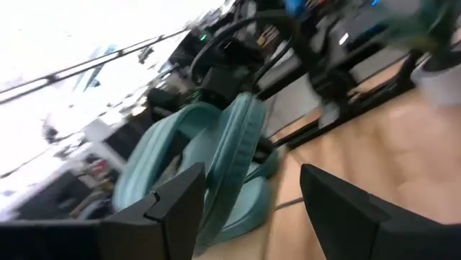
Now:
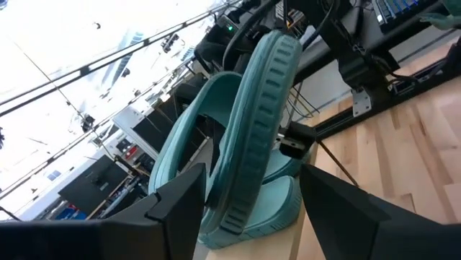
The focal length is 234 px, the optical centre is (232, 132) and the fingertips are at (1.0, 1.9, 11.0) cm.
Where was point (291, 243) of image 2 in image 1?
[259, 244]
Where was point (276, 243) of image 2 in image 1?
[246, 244]
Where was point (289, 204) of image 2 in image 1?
[258, 206]
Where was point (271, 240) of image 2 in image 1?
[242, 241]
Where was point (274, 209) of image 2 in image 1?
[244, 211]
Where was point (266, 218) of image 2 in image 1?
[236, 219]
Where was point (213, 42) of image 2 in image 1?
[186, 53]
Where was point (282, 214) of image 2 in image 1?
[251, 215]
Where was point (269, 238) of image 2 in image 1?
[240, 239]
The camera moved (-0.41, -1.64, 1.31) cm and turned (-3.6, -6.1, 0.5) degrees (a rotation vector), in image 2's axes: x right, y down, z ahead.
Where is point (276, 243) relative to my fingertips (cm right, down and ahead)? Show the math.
In image 1: (246, 244)
Lens distortion: small
With the camera's turn undone = (246, 244) rotated by (3.6, 6.1, -0.5) degrees = (271, 227)
Shift in y = 227 - 243 = -16 px
Pixels from centre = 227 - 132 = 95 px
Depth = (focal length · move down - pixels from centre · move ahead) / shift = (234 · (-1.64) - 95 · 1.31) / (-16) = (-383.76 - 124.45) / (-16) = -508.21 / (-16) = 31.8 cm
Right of the camera ≈ 6.1 cm
Down from the camera ≈ 15.2 cm
From the fingertips = (right, down, depth) - fingertips = (6.1, 15.2, 31.8) - (1.0, 1.9, 11.0) = (5.1, 13.3, 20.8) cm
Between the fingers? no
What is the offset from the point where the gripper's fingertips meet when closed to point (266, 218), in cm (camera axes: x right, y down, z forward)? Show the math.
In image 1: (236, 219)
Lens distortion: small
With the camera's turn undone = (236, 219) rotated by (3.6, 6.1, -0.5) degrees = (261, 203)
Shift in y = 203 - 218 = -15 px
Pixels from centre = 203 - 132 = 71 px
Depth = (focal length · move down - pixels from centre · move ahead) / shift = (234 · (-1.64) - 71 · 1.31) / (-15) = (-383.76 - 93.01) / (-15) = -476.77 / (-15) = 31.8 cm
Right of the camera = (x - centre x) · depth / focal length = (266 - 232) · 31.8 / 234 = 4.6 cm
Down from the camera = (y - centre y) · depth / focal length = (218 - 132) · 31.8 / 234 = 11.7 cm
From the fingertips = (right, down, depth) - fingertips = (4.6, 11.7, 31.8) - (1.0, 1.9, 11.0) = (3.6, 9.8, 20.8) cm
Between the fingers? no
